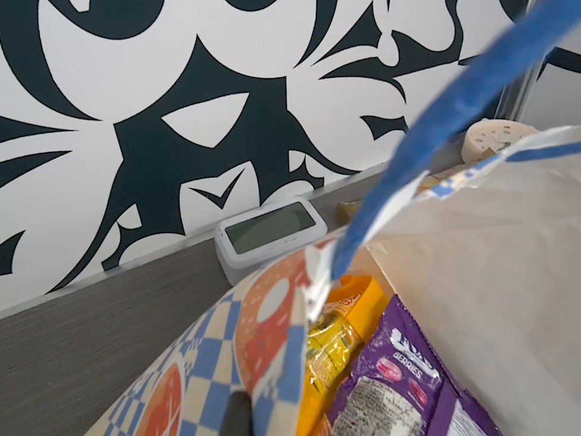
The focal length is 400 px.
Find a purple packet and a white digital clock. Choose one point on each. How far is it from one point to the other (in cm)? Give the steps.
Purple packet: at (405, 435), depth ~ 24.4 cm
White digital clock: at (259, 235), depth ~ 49.6 cm
Offset across the image ~ 12.1 cm
Depth offset = 49.6 - 24.4 = 25.2 cm
Total distance = sqrt(offset across the image**2 + depth offset**2) = sqrt(12.1**2 + 25.2**2) = 28.0 cm
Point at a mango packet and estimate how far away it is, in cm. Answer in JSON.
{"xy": [346, 324], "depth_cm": 28.9}
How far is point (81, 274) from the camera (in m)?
0.552
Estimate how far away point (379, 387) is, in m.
0.257
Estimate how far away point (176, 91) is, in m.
0.486
